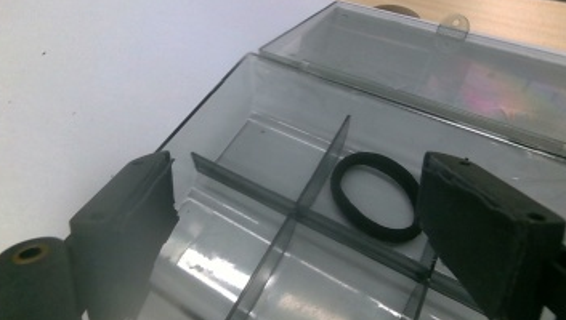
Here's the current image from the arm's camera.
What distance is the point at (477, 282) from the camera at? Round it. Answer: It's roughly 8 centimeters from the lens.
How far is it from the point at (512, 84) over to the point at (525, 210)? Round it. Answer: roughly 19 centimeters
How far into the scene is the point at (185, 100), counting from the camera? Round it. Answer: Roughly 23 centimeters from the viewpoint.
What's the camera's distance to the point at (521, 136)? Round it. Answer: I'd estimate 15 centimeters.
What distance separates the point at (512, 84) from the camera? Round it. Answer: I'd say 23 centimeters.
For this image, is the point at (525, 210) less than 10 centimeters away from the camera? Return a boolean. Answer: true
